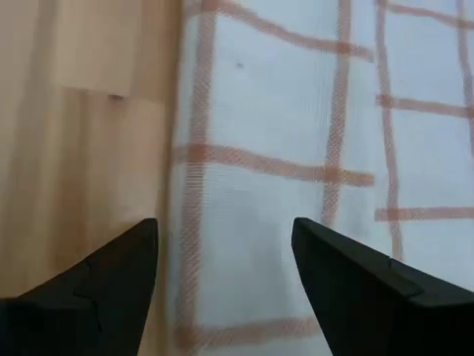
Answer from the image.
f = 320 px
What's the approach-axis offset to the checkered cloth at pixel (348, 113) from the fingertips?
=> 5.5 cm
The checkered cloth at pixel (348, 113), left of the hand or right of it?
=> right
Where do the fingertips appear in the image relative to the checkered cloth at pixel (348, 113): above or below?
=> below
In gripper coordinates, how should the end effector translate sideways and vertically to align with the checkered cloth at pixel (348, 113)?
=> 5.8 cm right, 3.2 cm up
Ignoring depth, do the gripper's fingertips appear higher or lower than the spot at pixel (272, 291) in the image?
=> higher
